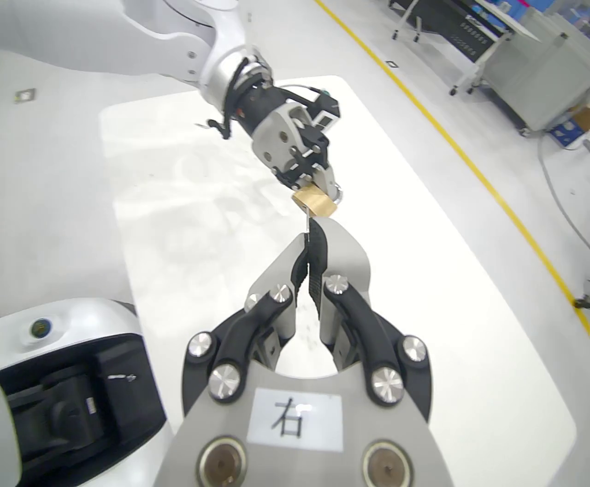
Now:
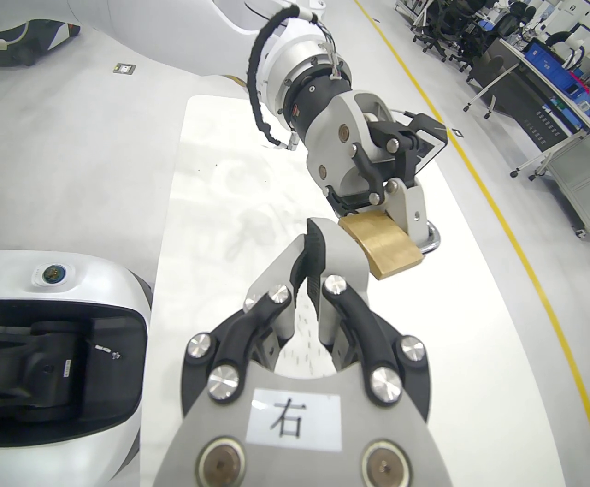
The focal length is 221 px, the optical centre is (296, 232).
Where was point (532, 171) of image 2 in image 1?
[469, 84]
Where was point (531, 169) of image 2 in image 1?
[468, 82]
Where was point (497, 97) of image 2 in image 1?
[421, 17]
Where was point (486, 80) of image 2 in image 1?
[407, 3]
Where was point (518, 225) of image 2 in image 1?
[465, 140]
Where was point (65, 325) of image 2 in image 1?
[72, 369]
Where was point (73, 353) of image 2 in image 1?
[90, 391]
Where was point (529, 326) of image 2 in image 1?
[493, 229]
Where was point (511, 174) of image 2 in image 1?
[451, 92]
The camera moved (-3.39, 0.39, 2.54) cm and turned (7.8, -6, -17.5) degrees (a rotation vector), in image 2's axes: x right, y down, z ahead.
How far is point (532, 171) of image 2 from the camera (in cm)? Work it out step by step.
Match in image 1: (469, 84)
Lens distortion: too large to triangulate
Depth ~ 223.2 cm
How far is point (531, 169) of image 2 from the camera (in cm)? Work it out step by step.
Match in image 1: (468, 82)
Lens distortion: too large to triangulate
Depth ~ 226.0 cm
